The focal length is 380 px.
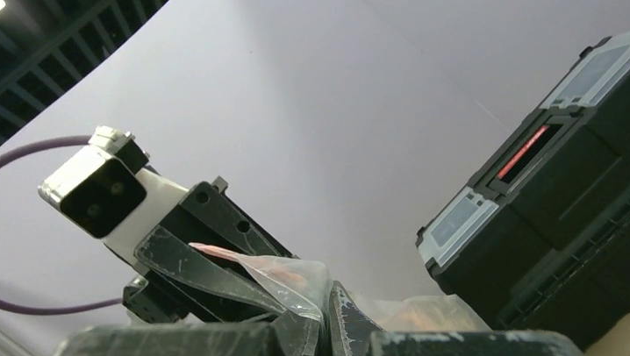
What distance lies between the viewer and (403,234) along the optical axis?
0.868 metres

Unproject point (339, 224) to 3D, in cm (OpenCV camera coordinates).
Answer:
(5.5, 10.6, 85.1)

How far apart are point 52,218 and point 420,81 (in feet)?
2.814

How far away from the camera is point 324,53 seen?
3.000 ft

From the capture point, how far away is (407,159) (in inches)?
35.45

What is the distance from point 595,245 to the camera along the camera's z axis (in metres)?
0.402

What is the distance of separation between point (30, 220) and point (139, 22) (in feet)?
7.445

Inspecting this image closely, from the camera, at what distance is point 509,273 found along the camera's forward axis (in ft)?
1.427

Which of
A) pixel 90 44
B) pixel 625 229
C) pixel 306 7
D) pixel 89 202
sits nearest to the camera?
pixel 89 202

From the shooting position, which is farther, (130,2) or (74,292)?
(130,2)

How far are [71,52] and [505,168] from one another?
2616mm

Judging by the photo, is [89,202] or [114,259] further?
[114,259]

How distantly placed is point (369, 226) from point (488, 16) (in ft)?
1.614

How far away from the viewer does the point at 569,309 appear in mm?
429

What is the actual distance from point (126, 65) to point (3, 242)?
16.74 inches

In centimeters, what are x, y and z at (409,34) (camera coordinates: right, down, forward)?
(23.0, -34.7, 92.7)

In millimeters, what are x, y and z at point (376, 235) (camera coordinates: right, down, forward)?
(142, 131, 859)

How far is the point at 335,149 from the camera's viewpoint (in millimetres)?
879

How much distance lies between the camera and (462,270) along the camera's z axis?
0.443 m

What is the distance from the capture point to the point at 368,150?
0.890 m

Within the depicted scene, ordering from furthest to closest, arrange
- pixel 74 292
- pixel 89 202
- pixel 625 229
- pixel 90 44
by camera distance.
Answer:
pixel 90 44
pixel 74 292
pixel 625 229
pixel 89 202

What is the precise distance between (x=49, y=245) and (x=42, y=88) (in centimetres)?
210.1

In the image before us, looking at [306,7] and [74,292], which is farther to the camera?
[306,7]
